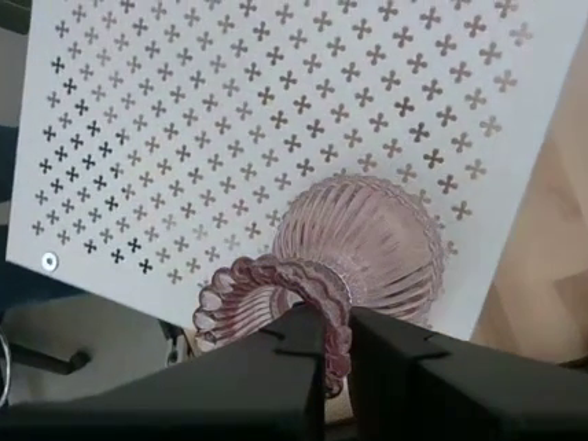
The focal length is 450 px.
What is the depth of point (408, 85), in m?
0.17
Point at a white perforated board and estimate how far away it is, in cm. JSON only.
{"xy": [206, 102], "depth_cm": 19.0}
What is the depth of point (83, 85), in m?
0.20
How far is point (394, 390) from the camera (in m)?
0.07
